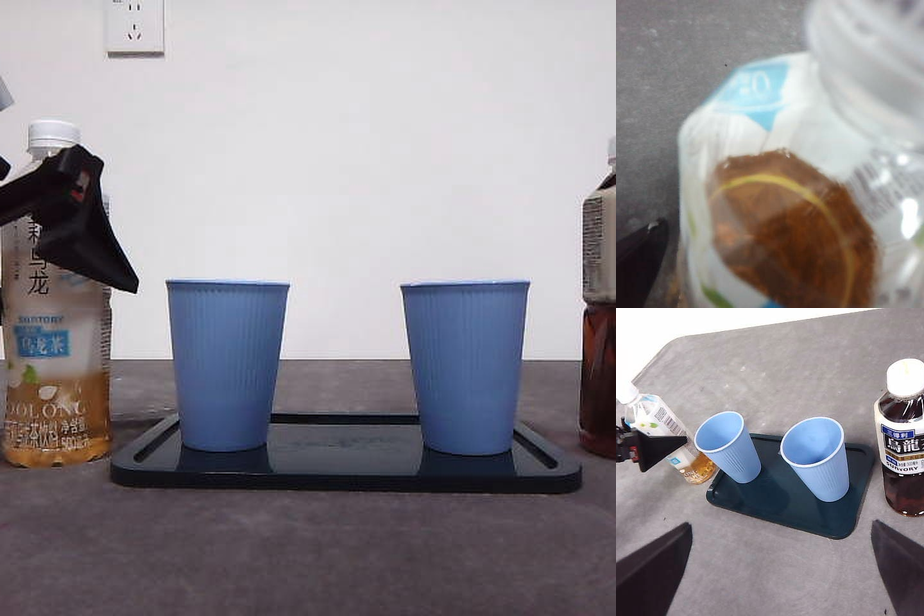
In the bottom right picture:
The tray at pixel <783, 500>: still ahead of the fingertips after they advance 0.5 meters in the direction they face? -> No
